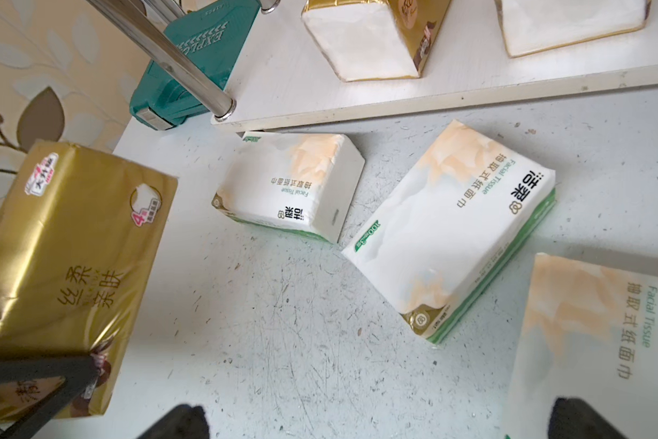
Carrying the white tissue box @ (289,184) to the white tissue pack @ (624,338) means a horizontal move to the right in the frame.
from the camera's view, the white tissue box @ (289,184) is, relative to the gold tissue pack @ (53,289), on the right.
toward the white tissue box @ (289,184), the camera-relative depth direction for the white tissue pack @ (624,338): farther
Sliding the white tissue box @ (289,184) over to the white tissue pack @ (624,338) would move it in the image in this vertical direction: down.
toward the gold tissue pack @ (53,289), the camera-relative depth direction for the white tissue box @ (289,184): closer
